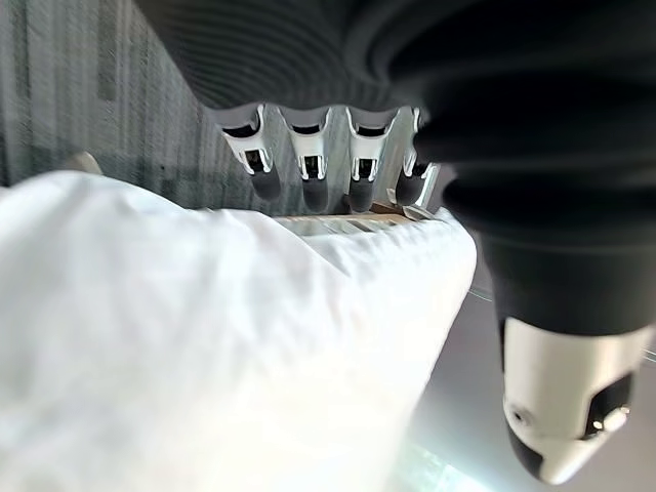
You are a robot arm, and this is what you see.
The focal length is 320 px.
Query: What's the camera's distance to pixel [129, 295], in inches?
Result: ~7.8 in
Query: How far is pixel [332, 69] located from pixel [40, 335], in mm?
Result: ~201 mm
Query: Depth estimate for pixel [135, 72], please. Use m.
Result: ~0.570 m
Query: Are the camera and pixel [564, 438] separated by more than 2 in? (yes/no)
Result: yes
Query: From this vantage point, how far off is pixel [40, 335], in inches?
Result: ~6.7 in
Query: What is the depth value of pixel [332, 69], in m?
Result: ~0.065 m
